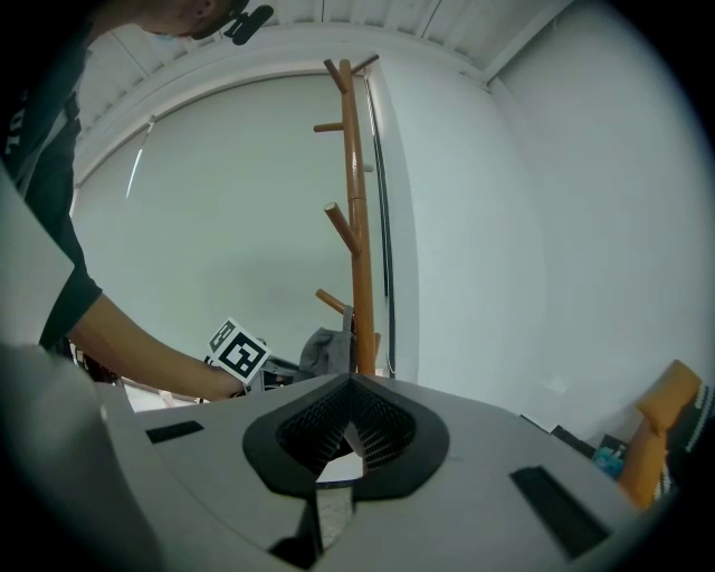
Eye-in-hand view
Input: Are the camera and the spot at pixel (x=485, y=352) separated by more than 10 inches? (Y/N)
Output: Y
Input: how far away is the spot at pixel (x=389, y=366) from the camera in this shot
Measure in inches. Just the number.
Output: 33.9
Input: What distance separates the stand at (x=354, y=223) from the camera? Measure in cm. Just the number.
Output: 27.0
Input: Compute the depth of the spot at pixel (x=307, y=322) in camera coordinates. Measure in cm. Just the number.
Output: 75.9
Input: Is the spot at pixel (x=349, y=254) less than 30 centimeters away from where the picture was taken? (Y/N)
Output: N
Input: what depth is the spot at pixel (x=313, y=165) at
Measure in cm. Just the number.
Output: 70.1
